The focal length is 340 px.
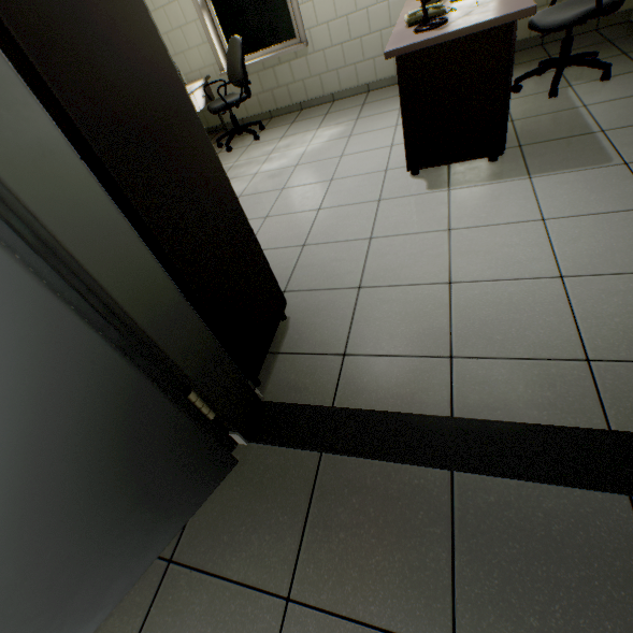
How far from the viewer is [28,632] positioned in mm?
981

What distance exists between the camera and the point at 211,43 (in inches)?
189

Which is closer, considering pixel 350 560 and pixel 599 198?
pixel 350 560

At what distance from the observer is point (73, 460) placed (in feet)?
3.06

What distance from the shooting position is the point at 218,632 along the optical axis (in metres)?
1.09

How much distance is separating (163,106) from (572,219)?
2104 mm

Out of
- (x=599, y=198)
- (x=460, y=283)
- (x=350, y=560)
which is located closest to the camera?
(x=350, y=560)

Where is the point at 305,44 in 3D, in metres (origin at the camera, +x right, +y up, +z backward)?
(-0.14, 3.51, -4.52)

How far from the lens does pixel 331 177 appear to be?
325 centimetres

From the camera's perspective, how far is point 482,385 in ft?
4.70

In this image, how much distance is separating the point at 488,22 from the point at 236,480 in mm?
2736

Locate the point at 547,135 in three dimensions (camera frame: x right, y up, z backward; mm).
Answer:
(1737, 1355, -2659)

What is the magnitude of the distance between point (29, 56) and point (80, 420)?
0.89 metres

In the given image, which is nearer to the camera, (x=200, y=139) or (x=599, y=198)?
(x=200, y=139)

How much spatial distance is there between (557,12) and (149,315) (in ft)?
13.2

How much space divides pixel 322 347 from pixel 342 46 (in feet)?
14.9

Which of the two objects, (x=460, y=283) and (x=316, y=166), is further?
(x=316, y=166)

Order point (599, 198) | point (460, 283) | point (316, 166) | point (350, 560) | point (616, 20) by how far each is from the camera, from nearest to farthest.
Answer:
point (350, 560)
point (460, 283)
point (599, 198)
point (316, 166)
point (616, 20)

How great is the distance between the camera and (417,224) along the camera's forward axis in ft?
7.71

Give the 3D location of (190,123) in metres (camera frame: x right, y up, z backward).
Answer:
(-0.47, 0.72, -1.28)

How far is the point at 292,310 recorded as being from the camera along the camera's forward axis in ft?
6.88

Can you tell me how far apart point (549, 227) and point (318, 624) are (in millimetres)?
2157

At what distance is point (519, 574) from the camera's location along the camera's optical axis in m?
1.00
